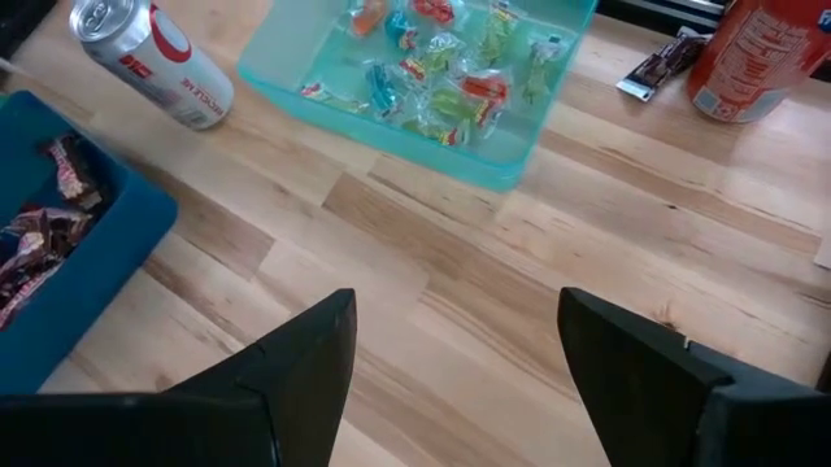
<question>Is the red can at (x=766, y=52) left or right of the gripper, and by how much, in meters? Roughly is fine. Return JSON. Use signs: + is right.</question>
<answer>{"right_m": 0.20}</answer>
<question>How far forward until the jaws are level with the red can at (x=766, y=52), in meters? Roughly is fine. Return JSON.</question>
<answer>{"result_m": 0.19}</answer>
